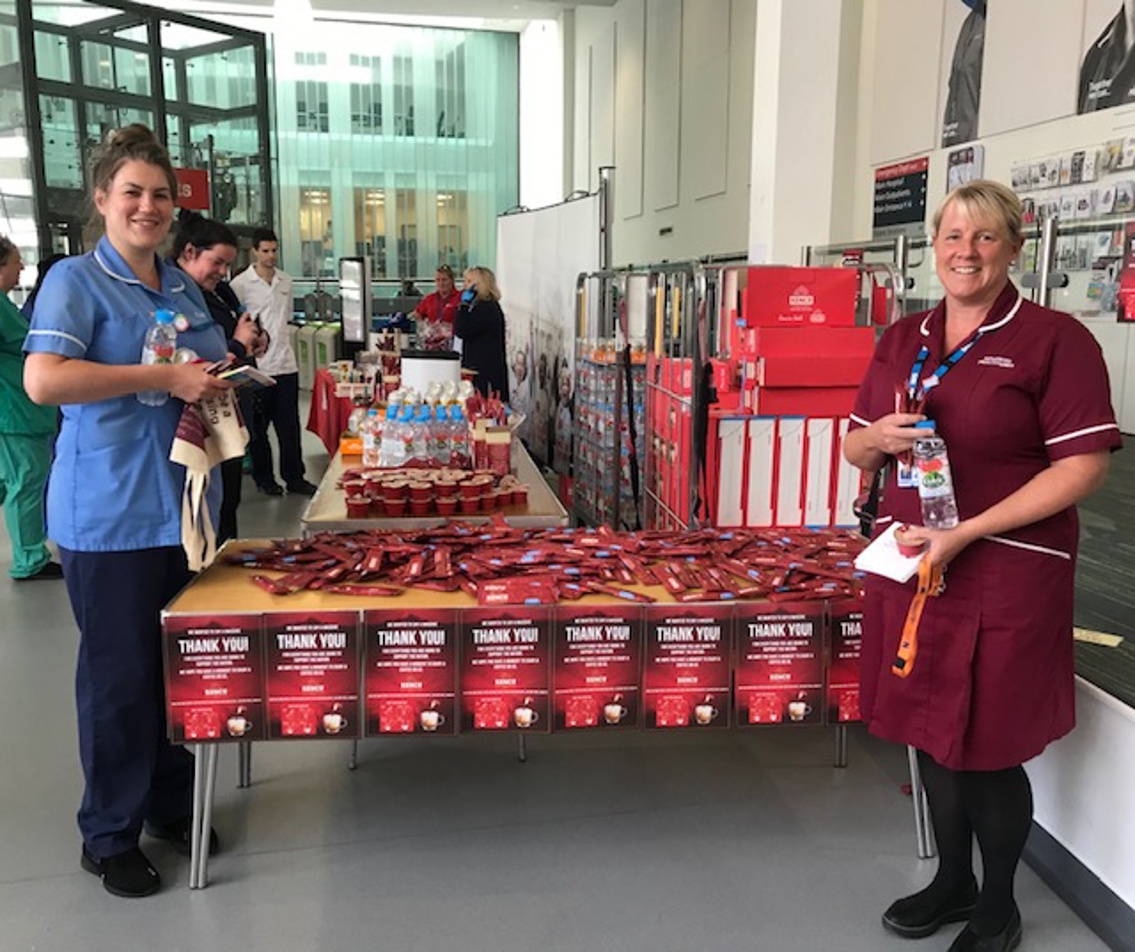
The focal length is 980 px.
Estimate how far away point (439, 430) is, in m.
3.746
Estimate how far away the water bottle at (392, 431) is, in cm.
370.1
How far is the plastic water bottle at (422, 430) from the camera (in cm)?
371.9
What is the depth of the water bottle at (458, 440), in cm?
378.5
